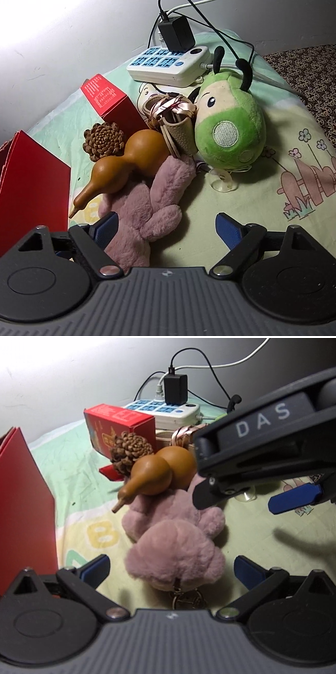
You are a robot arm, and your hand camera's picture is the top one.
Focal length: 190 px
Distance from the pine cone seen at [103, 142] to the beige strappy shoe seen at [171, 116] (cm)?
~8.2cm
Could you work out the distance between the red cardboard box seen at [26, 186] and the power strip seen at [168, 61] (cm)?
Close to 30.0cm.
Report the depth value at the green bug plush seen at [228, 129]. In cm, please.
I'd say 15.9cm.
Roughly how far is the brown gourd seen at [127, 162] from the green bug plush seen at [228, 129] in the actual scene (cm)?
They're about 10.8cm apart.
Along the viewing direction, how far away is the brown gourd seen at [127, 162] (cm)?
Roughly 20.1cm.
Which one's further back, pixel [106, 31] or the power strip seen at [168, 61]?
Pixel [106, 31] is farther.
